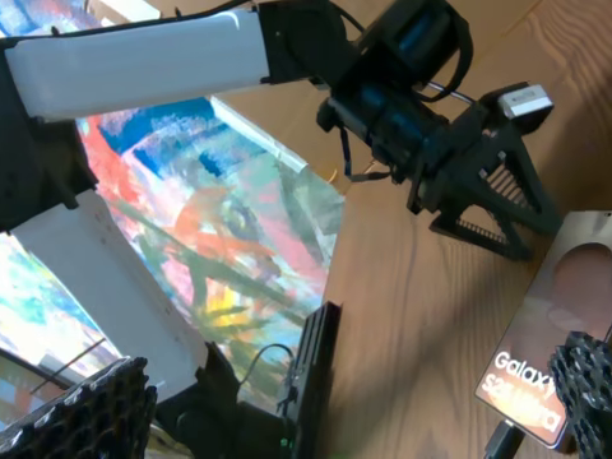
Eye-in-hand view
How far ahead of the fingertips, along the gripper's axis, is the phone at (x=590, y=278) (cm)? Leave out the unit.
16.4
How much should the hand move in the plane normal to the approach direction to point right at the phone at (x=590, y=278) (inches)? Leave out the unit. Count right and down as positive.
(+6.6, +2.9)
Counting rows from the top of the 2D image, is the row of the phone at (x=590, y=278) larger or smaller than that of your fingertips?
smaller
